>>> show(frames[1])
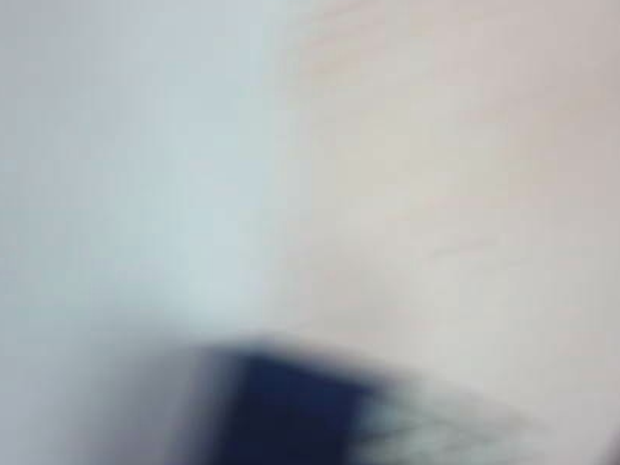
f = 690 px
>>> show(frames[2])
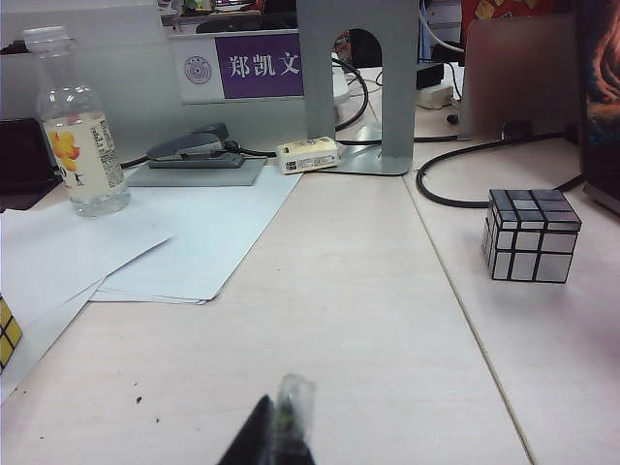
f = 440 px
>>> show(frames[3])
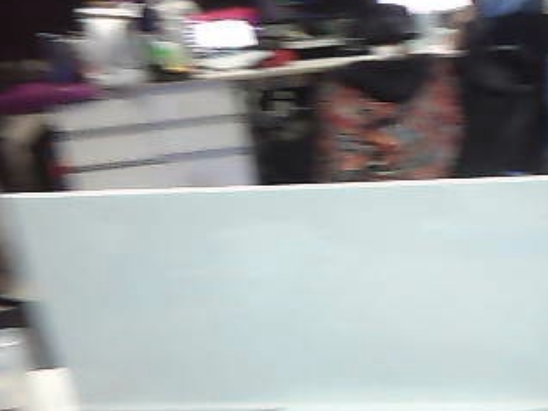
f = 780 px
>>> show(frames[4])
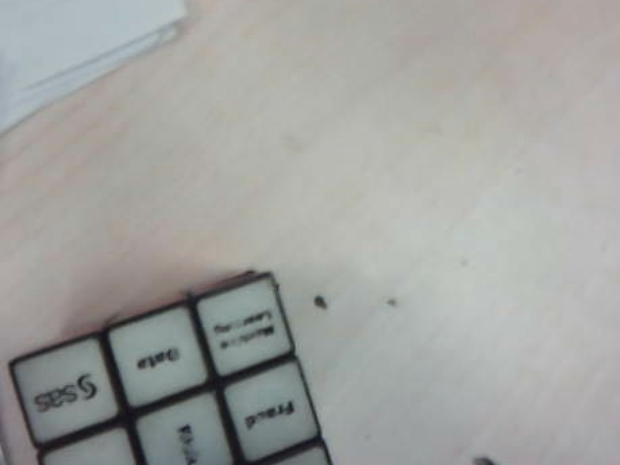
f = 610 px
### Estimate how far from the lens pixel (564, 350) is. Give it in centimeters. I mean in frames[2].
30 centimeters.

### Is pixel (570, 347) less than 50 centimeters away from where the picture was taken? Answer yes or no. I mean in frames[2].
Yes.

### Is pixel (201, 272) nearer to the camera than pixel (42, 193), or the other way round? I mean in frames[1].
Pixel (42, 193).

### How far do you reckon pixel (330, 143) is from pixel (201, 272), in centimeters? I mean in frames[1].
6 centimeters.

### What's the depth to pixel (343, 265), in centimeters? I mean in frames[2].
40 centimeters.

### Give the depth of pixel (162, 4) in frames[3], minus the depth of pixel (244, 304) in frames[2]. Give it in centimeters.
423 centimeters.

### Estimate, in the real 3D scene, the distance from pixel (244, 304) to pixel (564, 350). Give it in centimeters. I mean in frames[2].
24 centimeters.

